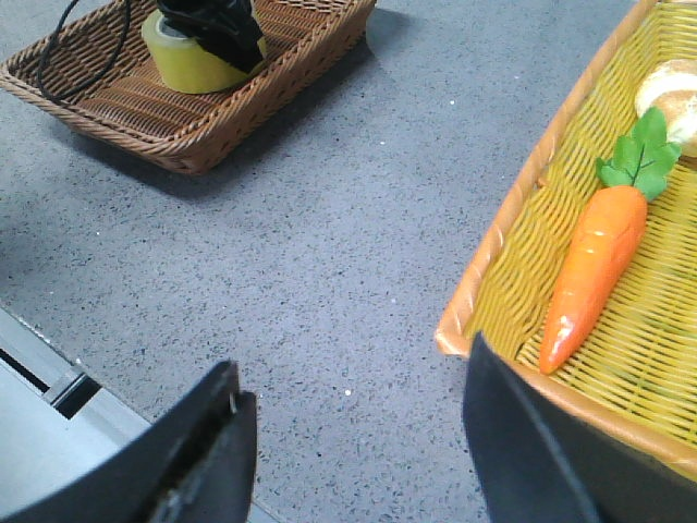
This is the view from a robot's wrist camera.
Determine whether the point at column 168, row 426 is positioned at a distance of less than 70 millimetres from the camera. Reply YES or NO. NO.
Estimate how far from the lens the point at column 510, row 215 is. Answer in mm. 320 millimetres.
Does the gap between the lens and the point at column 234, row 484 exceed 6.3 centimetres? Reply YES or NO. YES.
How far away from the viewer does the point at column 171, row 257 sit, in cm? 40.8 centimetres.
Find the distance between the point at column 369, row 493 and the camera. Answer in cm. 28.6 centimetres.
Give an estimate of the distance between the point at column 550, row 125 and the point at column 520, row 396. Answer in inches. 12.8 inches.
